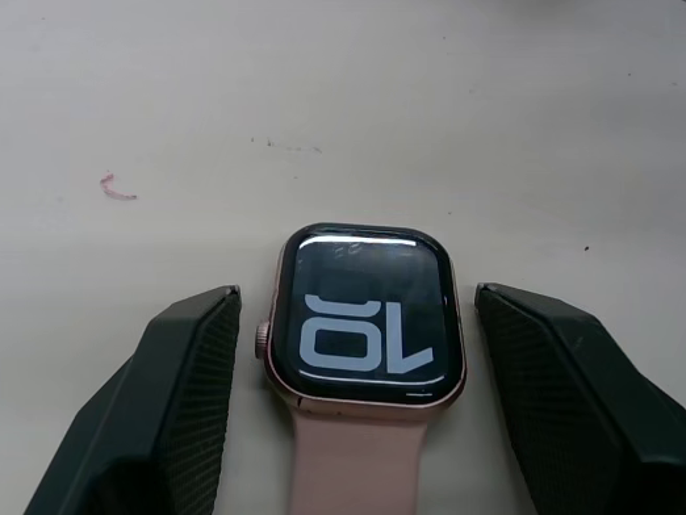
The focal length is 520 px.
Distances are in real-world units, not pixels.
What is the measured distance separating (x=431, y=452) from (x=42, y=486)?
6.3cm

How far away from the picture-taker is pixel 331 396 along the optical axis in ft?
0.266

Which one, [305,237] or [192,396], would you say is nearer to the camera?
[192,396]

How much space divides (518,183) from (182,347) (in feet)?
0.291

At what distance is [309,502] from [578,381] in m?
0.045

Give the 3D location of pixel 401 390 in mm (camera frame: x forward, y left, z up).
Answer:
(82, -9, -21)

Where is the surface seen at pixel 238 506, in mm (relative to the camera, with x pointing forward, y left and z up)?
(87, 18, -42)

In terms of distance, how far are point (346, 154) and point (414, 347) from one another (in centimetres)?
5.8

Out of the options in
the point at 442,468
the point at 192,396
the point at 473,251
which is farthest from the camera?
the point at 473,251

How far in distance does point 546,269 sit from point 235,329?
0.066 m

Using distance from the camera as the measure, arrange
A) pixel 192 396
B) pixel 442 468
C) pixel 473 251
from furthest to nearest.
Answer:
pixel 473 251 > pixel 442 468 > pixel 192 396

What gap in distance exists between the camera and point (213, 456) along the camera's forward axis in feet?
0.252

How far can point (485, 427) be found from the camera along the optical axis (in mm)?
97

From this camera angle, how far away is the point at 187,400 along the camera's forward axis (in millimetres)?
64

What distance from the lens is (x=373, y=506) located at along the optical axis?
83mm

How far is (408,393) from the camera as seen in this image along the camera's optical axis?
0.082 meters

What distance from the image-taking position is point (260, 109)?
135 millimetres

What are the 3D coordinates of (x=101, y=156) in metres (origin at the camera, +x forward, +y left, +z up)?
(0.123, 0.058, 0.024)

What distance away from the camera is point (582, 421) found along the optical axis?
0.065m

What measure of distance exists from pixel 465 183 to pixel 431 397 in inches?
2.33

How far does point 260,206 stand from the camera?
118 mm

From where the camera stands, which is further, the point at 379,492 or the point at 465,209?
the point at 465,209

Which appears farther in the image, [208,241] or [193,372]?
[208,241]
